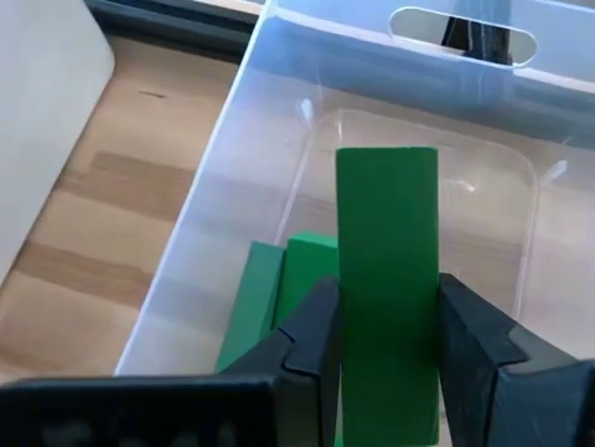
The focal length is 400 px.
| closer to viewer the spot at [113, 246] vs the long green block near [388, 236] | The long green block near [388, 236]. |
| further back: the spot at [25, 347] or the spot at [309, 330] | The spot at [25, 347]. |
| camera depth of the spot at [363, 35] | 0.172 m. |
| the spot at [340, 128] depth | 0.216 m. |
